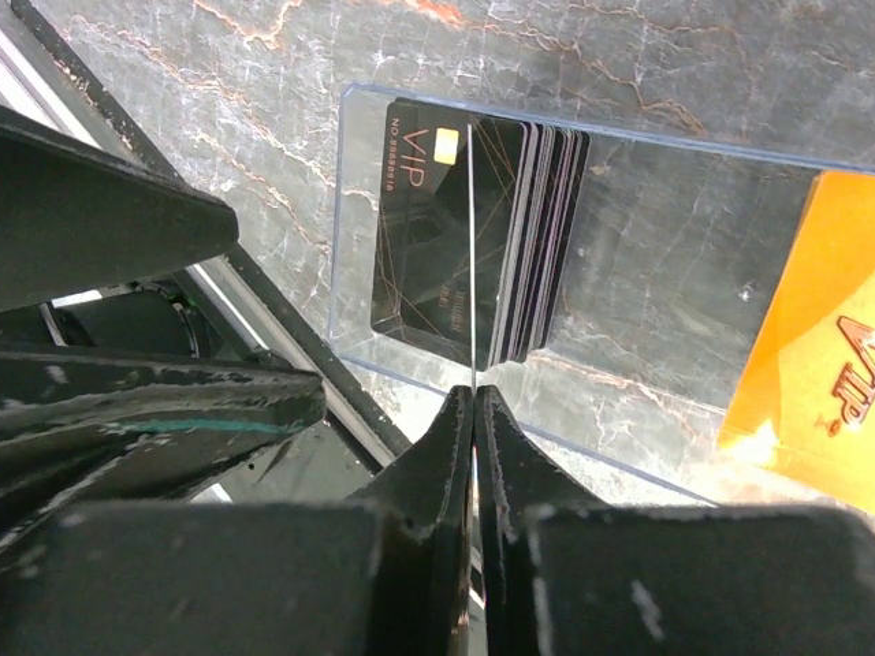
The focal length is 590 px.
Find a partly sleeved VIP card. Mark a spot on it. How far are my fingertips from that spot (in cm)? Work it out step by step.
Where the fingertips would meet: pixel (476, 398), depth ~ 14.9 cm
Partly sleeved VIP card: pixel (521, 181), depth ~ 18.6 cm
Forward = object depth - fingertip depth = 18.6 - 14.9 = 3.7 cm
Right of the fingertips ~ 1.4 cm
Down from the fingertips ~ -6.4 cm
Straight-line distance = sqrt(forward**2 + right**2 + down**2) = sqrt(3.7**2 + 1.4**2 + (-6.4)**2) = 7.5 cm
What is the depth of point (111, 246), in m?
0.129
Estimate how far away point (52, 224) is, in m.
0.118
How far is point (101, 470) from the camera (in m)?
0.092
